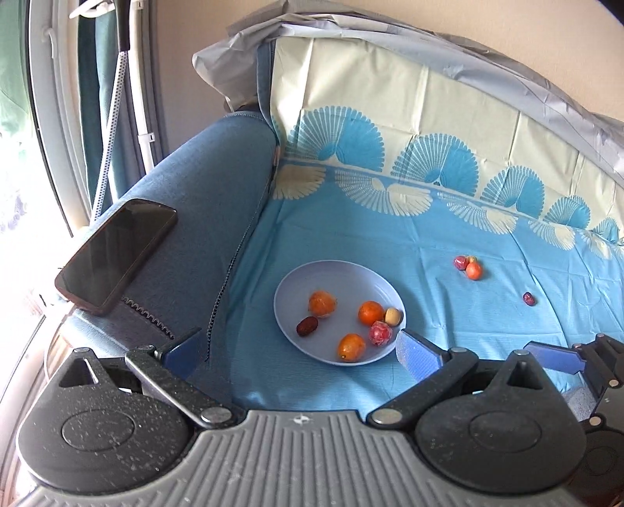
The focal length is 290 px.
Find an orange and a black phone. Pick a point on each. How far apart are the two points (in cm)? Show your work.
Orange: pixel (371, 312), depth ≈ 40.1 cm
Black phone: pixel (94, 279), depth ≈ 22.3 cm
Gap across the image ≈ 30.0 cm
Depth gap = 40.1 - 22.3 = 17.8 cm
Total distance = sqrt(gap across the image^2 + depth gap^2) = sqrt(30.0^2 + 17.8^2) = 34.9 cm
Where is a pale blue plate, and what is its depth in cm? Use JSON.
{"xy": [351, 284], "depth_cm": 46.7}
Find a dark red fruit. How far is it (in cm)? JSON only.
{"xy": [460, 261], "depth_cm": 52.5}
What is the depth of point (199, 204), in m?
0.370
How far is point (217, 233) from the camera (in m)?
0.389
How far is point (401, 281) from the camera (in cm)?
49.8
